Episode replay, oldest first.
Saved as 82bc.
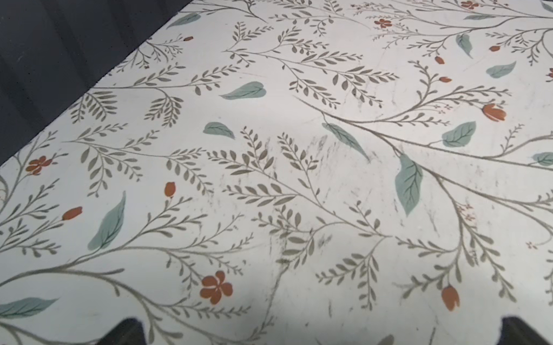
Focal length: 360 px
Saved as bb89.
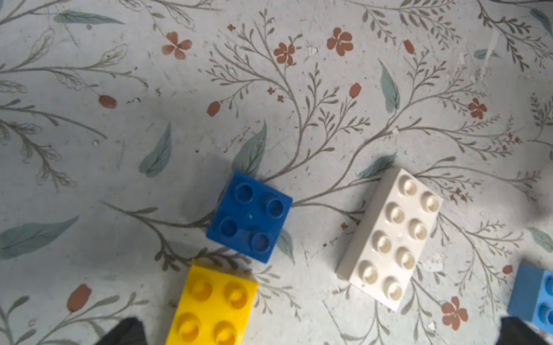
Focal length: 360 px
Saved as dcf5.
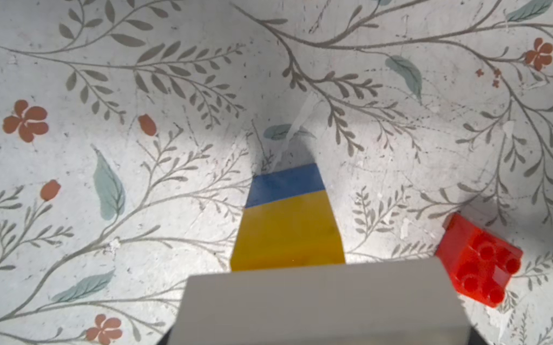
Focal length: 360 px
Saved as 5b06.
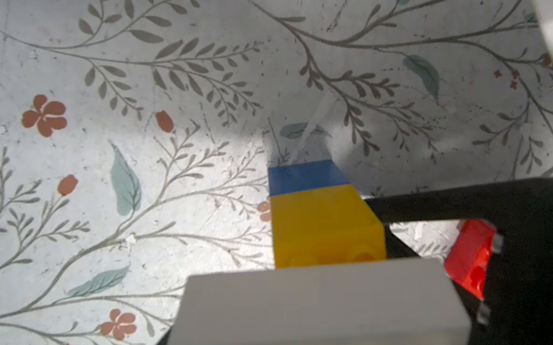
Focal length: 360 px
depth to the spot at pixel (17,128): 6.5 inches.
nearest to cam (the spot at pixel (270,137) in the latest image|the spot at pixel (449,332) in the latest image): The spot at pixel (449,332) in the latest image.
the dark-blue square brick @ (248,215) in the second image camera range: 7.0 inches.
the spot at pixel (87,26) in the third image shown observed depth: 6.2 inches.
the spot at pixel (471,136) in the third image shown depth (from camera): 7.0 inches.
